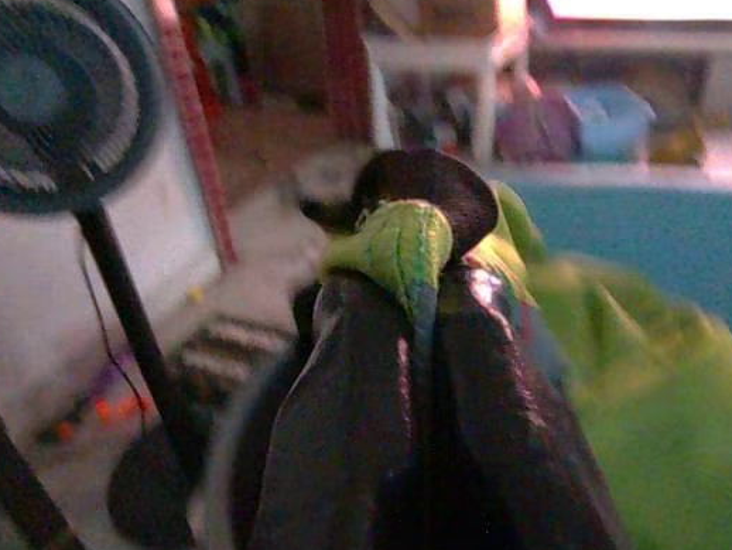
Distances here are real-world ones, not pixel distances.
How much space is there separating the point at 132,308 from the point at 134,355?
0.297ft

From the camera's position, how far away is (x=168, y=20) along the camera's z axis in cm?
126.8

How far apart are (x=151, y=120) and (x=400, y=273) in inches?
24.98

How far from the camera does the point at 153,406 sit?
1180 mm

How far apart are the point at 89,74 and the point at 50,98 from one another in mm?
50

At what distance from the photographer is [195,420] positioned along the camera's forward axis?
103.3cm

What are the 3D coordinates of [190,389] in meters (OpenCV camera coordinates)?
(-0.309, 0.201, 1.021)

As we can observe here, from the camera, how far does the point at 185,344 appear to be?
1.087 m

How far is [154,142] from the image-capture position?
0.672 m

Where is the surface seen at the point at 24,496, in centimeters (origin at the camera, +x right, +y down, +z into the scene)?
(-38.1, 24.7, 65.0)

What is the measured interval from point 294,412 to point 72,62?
669mm

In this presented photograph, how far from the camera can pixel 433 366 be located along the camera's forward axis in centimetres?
6.9

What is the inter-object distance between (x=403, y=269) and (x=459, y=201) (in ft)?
0.089

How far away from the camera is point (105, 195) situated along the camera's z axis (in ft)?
2.198

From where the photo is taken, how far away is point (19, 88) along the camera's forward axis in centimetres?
60.7

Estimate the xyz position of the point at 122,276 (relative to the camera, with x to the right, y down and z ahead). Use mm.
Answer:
(-345, 2, 818)

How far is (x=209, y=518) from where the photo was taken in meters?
0.279
